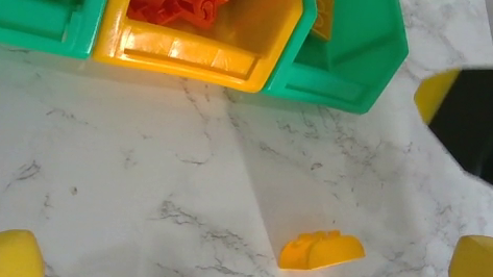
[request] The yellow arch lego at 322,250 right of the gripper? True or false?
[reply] True
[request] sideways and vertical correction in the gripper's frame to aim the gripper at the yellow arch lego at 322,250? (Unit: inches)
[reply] 2.2 to the right / 5.9 down
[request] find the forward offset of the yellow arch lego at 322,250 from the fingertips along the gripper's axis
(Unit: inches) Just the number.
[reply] 5.7
